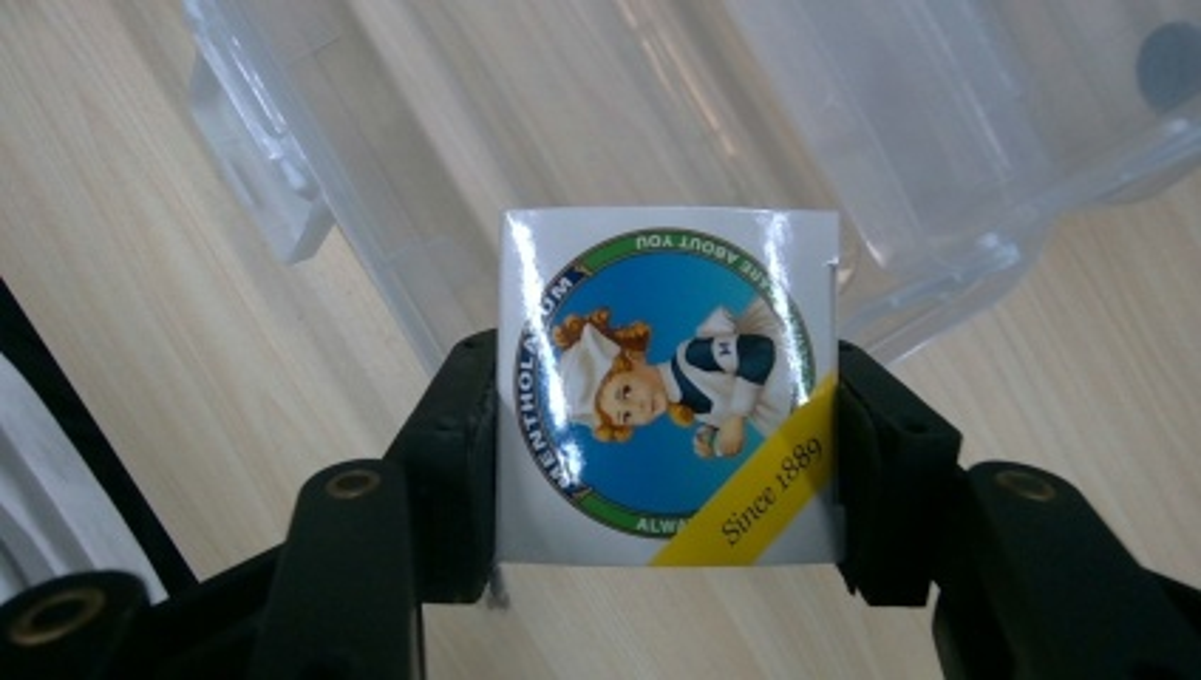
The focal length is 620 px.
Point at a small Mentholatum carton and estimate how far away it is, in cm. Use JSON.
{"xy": [664, 366], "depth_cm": 8.3}
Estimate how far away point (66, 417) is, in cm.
29.4
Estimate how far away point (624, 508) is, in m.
0.082
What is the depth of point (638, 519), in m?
0.081
